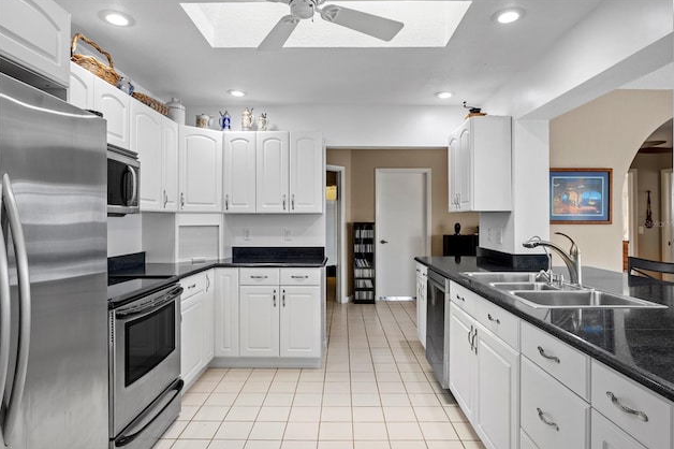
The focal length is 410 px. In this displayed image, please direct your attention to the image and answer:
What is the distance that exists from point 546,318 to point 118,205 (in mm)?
2203

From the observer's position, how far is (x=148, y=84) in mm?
3664

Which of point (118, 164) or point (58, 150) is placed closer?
point (58, 150)

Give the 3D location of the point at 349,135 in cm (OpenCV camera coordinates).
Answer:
(13, -92, 429)

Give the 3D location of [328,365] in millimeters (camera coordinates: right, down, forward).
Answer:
(-70, 1238, 3629)

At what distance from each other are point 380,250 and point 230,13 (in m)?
4.45

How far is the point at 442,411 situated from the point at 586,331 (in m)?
1.60

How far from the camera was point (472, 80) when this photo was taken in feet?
11.5

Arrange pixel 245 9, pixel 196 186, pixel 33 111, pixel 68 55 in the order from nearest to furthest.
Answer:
pixel 33 111 < pixel 68 55 < pixel 245 9 < pixel 196 186

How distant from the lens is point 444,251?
646 cm

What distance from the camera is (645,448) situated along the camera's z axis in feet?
3.36

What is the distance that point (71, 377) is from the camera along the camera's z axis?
1515 mm

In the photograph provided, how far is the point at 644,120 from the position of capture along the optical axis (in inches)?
153

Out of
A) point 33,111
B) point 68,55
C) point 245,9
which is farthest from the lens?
point 245,9

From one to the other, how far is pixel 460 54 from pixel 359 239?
3.82 metres

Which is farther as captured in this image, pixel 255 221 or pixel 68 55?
pixel 255 221

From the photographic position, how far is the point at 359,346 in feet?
13.7

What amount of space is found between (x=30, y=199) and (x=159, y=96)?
3.02m

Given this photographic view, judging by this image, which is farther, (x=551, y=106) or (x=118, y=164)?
(x=551, y=106)

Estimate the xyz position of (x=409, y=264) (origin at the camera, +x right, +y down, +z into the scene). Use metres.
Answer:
(1.17, 0.65, 6.64)

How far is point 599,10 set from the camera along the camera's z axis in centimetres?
225

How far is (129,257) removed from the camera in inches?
129

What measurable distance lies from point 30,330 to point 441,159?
6.07 meters
